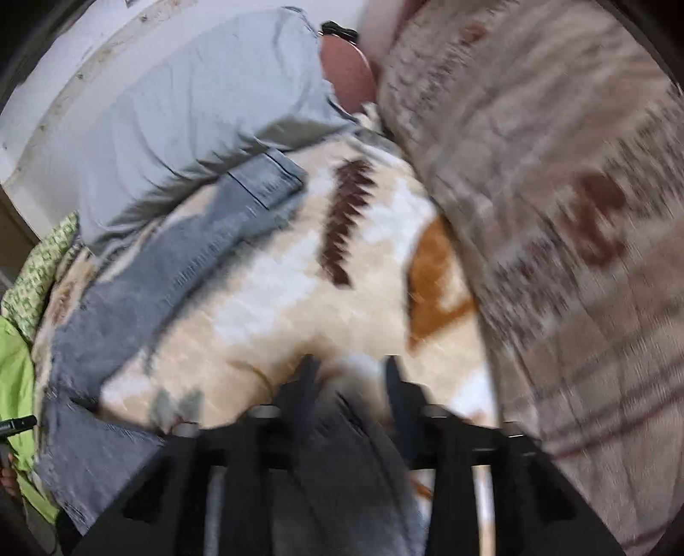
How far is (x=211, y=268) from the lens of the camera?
0.285 m

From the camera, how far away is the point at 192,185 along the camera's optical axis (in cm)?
39.1

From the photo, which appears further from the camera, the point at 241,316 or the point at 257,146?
the point at 257,146

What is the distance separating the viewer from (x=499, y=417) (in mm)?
144

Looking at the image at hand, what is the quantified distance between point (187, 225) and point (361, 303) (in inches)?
10.19

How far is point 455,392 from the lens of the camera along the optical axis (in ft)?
0.535

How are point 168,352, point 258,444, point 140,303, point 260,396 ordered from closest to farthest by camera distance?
point 258,444
point 260,396
point 168,352
point 140,303

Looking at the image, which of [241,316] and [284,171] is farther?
[284,171]

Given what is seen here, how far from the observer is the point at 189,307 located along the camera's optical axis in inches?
10.39

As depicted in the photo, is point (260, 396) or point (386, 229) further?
point (386, 229)

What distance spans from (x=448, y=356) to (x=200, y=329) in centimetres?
23.5

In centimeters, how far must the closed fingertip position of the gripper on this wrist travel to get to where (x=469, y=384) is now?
9.5

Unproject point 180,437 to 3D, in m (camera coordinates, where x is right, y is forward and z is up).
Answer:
(-0.051, 0.060, -0.044)

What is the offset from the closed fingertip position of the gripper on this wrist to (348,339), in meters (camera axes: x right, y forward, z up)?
(0.000, 0.075, 0.001)

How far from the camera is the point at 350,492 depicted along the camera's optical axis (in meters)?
0.131

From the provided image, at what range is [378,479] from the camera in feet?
0.441

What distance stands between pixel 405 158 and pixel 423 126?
0.182 ft

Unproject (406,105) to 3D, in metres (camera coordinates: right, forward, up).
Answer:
(0.085, 0.298, 0.267)

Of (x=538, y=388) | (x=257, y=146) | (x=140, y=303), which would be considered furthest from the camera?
(x=257, y=146)

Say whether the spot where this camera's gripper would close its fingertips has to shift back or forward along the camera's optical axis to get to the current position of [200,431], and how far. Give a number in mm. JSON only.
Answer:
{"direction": "back", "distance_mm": 62}

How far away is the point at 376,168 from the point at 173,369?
0.341 metres

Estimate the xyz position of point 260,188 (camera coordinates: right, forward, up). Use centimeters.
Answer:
(-10.2, 28.6, 12.6)

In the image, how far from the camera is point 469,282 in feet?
0.684

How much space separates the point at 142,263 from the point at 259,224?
8.10 inches

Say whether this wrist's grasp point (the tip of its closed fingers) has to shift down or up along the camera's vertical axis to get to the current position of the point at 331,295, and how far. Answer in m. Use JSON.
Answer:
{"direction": "up", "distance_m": 0.035}

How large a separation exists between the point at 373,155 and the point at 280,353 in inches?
11.43

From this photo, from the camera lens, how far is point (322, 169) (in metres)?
0.346
